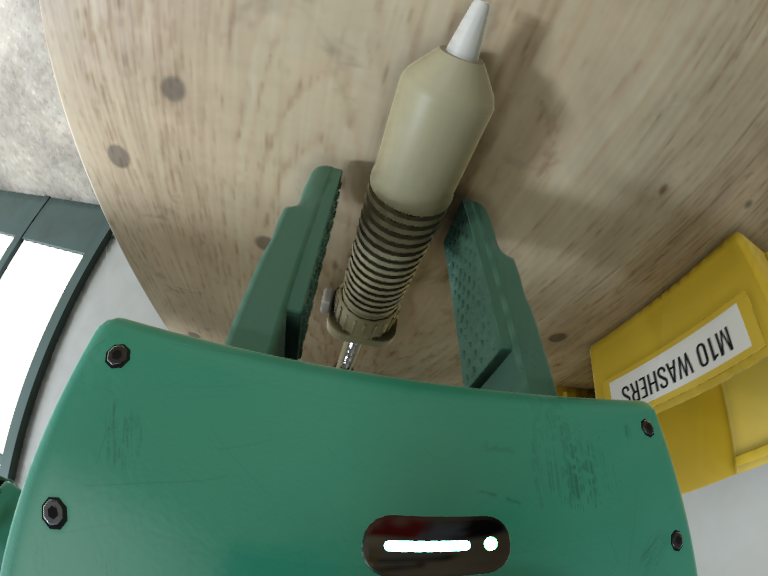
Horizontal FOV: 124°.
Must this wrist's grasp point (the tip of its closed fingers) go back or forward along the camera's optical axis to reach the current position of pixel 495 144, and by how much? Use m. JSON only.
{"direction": "back", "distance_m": 0.027}

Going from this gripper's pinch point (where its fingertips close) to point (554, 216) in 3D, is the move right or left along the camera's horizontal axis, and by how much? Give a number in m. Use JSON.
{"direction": "right", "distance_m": 0.068}

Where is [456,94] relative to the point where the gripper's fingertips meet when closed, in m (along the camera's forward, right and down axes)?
(-0.065, 0.013, -0.009)

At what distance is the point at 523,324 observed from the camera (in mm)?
85

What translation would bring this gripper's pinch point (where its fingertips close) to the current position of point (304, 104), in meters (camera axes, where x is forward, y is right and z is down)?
(-0.033, -0.032, -0.024)

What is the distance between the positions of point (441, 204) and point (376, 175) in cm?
2.2

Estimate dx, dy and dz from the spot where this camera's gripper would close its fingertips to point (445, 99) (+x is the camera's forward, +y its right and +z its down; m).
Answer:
(-0.064, 0.010, -0.008)

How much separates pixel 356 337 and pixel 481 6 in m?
0.150

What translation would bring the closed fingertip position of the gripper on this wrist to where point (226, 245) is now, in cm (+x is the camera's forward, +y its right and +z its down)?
(3.3, -8.8, 1.6)

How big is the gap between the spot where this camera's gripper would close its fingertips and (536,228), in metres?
0.064

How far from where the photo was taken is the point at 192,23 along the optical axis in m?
0.080

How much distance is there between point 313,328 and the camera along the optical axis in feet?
0.792

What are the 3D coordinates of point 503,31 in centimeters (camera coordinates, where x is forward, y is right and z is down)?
(8.1, 3.5, -7.5)

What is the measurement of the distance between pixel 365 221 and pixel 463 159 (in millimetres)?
44

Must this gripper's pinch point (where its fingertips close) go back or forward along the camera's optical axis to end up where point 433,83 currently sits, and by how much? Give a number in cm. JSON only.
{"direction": "back", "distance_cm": 6.5}

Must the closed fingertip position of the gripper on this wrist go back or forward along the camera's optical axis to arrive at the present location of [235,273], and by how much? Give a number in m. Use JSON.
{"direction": "forward", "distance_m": 0.053}

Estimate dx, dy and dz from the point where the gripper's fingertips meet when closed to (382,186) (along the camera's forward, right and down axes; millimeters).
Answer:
(-35, -6, 7)

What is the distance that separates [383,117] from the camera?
11.1cm

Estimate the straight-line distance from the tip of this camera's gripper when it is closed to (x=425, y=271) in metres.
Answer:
0.050

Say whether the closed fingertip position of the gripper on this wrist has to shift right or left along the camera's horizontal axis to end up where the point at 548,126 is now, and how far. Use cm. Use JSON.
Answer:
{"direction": "right", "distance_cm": 5.2}
